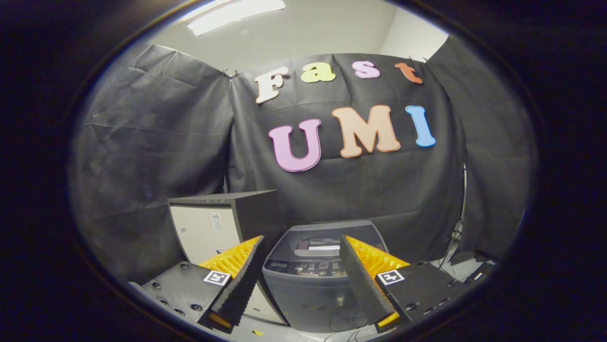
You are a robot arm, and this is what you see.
farther from camera: the taller box cabinet at (213,228) or the point at (253,137)?
The point at (253,137)

I'm trying to tell which is farther from the camera, the point at (213,189) or the point at (216,273).
The point at (213,189)

Tell me the distance between the taller box cabinet at (213,228) and the point at (310,199). In millimeters, please. Say it as you would aloud.
Five hundred nineteen millimetres

depth of the point at (418,157)
In millimeters, please. Say it as you would aloud.
Six hundred eighty-five millimetres

Please compare the point at (174,148) and the point at (276,112) and say which is nearer to the camera.
The point at (174,148)

Depth estimate for the point at (310,199), please. In millimeters, please. Say it as you would aloud.
Eight hundred two millimetres

